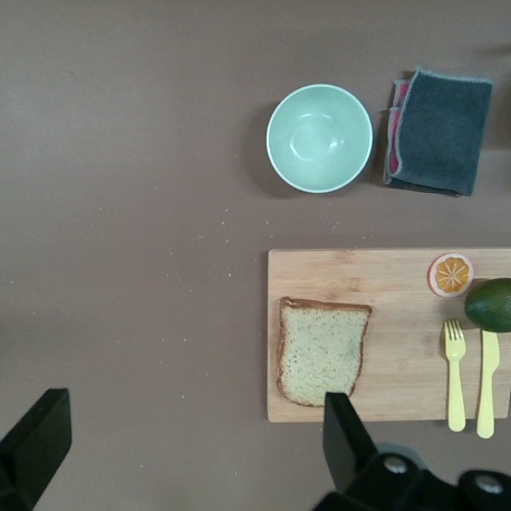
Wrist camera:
In the real scene, the orange slice @ (451,273) and the yellow fork @ (455,348) are separated by 99 millimeters, point to point.
The real-world width of the orange slice is close to 57 millimeters.
In this image, the depth of the cutting board is roughly 578 millimeters.
